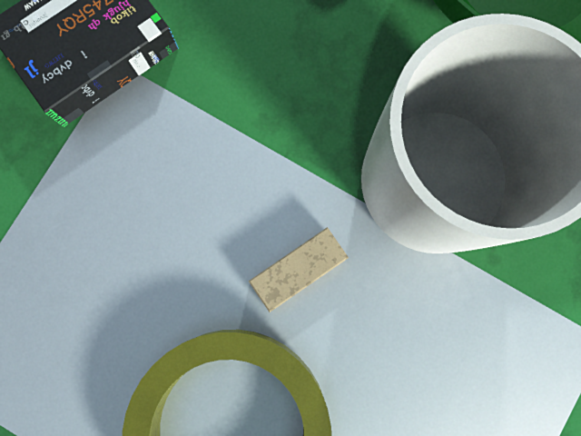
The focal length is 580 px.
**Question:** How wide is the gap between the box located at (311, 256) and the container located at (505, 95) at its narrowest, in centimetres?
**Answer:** approx. 2.5 cm

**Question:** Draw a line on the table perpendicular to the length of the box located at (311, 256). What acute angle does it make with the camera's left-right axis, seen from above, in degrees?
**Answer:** approx. 54°

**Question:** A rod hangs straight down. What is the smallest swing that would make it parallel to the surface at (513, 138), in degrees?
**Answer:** approx. 2°

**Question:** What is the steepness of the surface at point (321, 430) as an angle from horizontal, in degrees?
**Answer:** approx. 0°

